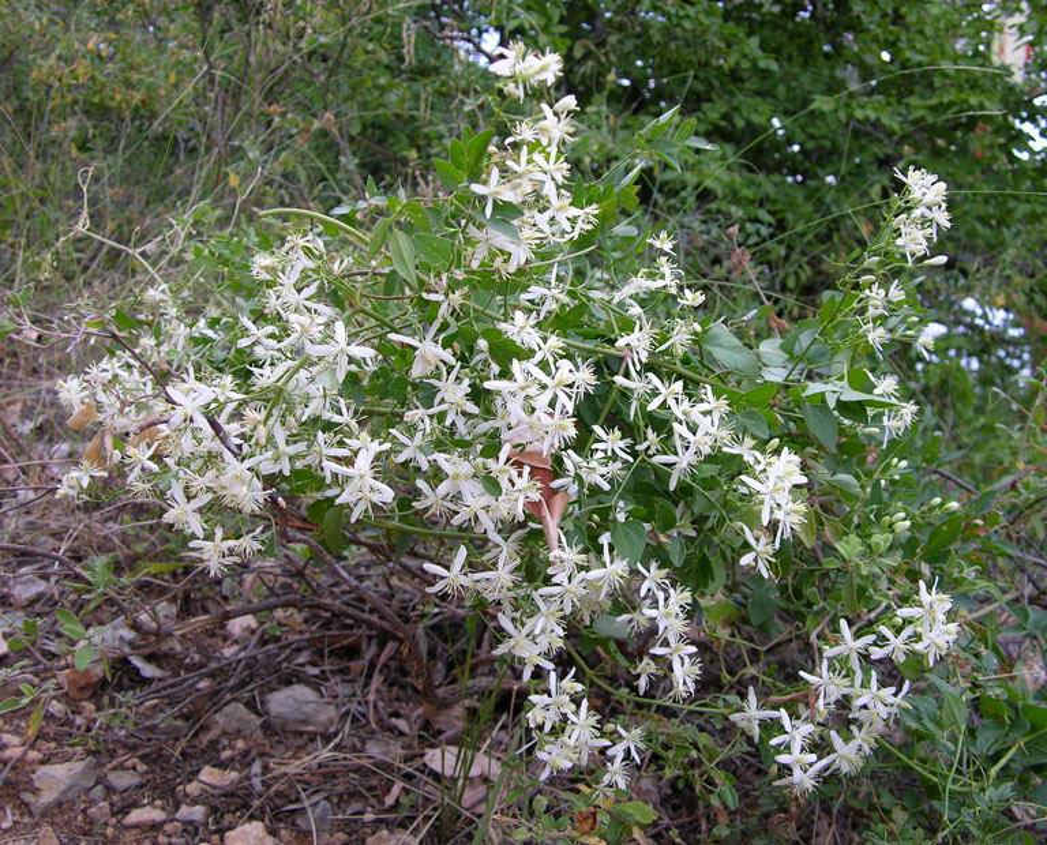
Operator: How big is the brown dried leaf at pixel (457, 759) along its longest side in centimetres? No need to be exact. Digits only.
Robot: 4
Operator: Between the vine stem at pixel (321, 220) and the stone at pixel (300, 710), which is nearer the lens?
Robot: vine stem
Operator: I need the actual distance from the stone at pixel (300, 710) to the brown dried leaf at pixel (457, 759), not the on-screen one. (Unit: centimetres) No need to be exact. Digits only.
Robot: 13
